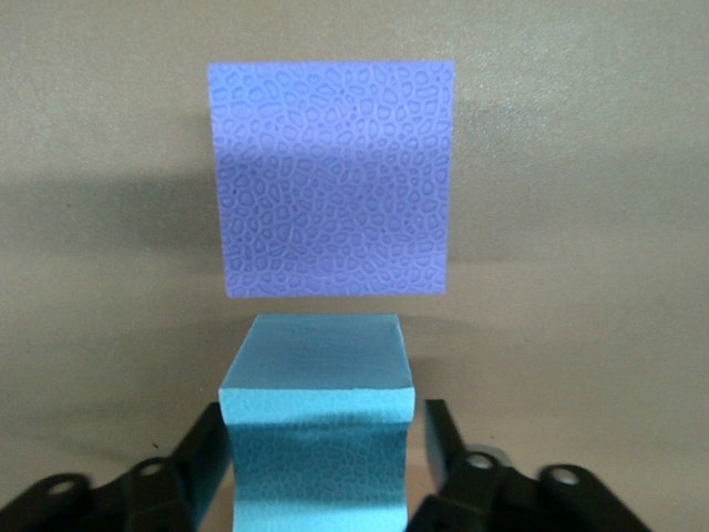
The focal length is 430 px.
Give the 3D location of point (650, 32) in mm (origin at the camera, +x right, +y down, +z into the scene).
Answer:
(105, -84, 152)

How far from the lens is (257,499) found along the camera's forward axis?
13.2 cm

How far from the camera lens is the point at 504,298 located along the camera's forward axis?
177 millimetres

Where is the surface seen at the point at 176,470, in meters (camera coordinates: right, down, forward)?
(-0.049, 0.055, 0.115)

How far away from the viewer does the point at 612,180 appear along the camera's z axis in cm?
16.5

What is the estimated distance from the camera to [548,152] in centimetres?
16.2

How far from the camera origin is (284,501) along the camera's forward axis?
13.2 centimetres

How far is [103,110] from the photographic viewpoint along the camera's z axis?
15.7 cm

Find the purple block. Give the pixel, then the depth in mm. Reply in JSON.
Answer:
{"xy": [332, 178], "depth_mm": 106}

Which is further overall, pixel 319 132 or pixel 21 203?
pixel 21 203

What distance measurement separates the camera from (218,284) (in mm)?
174

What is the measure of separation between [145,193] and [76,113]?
37mm

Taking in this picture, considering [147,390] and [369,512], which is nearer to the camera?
[369,512]

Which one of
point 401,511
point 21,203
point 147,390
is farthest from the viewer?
point 147,390

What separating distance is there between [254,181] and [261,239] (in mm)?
15

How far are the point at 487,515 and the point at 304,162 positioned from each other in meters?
0.088

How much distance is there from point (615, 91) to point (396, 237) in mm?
114

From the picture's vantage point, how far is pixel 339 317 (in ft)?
0.574
